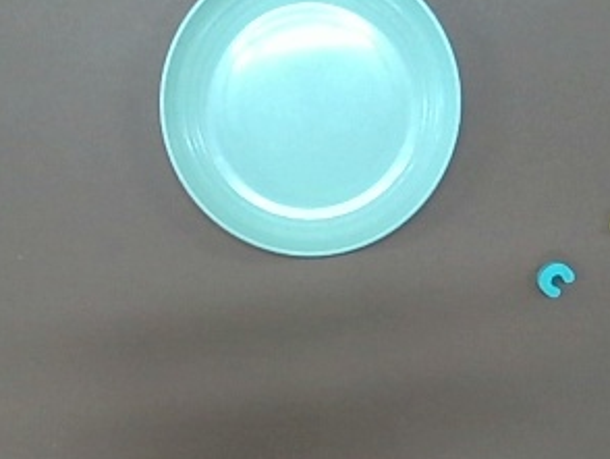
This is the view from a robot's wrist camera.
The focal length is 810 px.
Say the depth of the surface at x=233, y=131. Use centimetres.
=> Approximately 55.3 centimetres
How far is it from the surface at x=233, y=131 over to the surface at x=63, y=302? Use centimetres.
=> Approximately 17.4 centimetres
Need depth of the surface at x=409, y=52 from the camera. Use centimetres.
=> Approximately 54.3 centimetres
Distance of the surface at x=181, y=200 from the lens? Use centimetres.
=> Approximately 56.5 centimetres
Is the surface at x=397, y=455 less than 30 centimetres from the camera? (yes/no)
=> No
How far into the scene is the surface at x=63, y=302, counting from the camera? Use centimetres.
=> Approximately 57.3 centimetres
